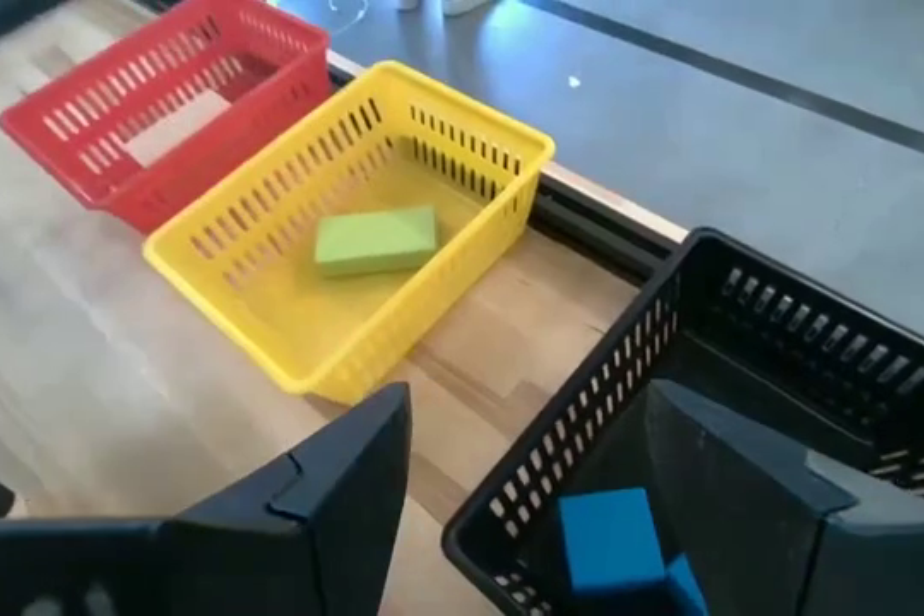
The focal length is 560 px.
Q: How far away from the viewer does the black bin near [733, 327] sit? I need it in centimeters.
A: 23.2 cm, roughly.
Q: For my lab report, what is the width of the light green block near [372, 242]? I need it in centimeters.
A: Close to 3.1 cm.
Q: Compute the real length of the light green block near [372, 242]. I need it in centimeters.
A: Estimated 6.0 cm.
